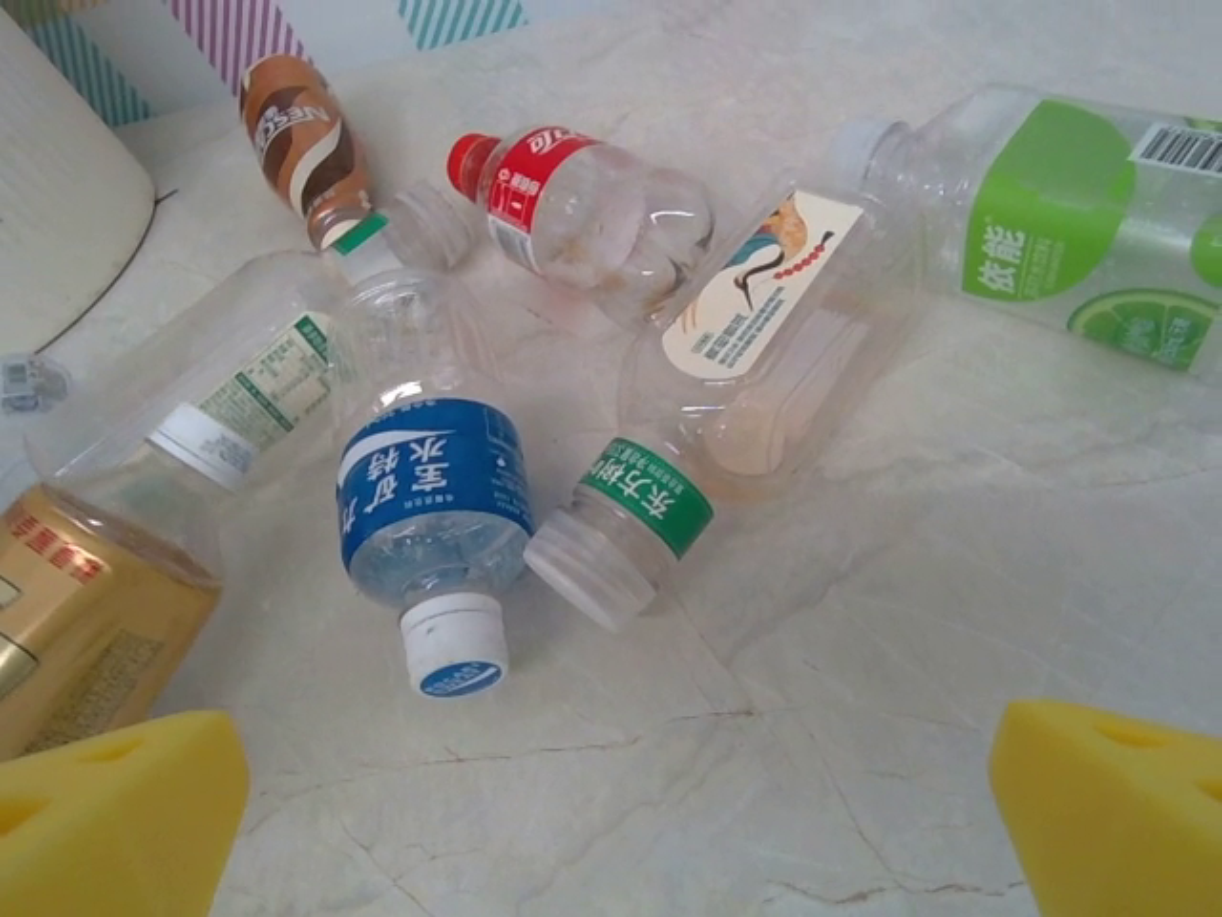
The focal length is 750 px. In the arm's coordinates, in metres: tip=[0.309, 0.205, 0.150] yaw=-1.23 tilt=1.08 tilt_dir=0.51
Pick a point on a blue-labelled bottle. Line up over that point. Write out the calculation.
Blue-labelled bottle: at (436, 501)
Spot straight below the gripper: (766, 865)
Error right in the image ≈ -0.080 m
Error up in the image ≈ 0.094 m
Image right, in the arm's axes = (cos(yaw), sin(yaw)) = (cos(-1.23), sin(-1.23)) = (0.334, -0.942)
Image up, in the arm's axes = (-sin(yaw), cos(yaw)) = (0.942, 0.334)
Move = error right · image right + error up · image up = -0.080 · (0.334, -0.942) + 0.094 · (0.942, 0.334) = (0.062, 0.107) m
Goal = tip + move = (0.309, 0.205) + (0.062, 0.107) = (0.371, 0.312) m
Length of the move = √(0.062² + 0.107²) = 0.124 m
Already lined up (within 0.02 m)? 0.124 ≥ 0.02, so no
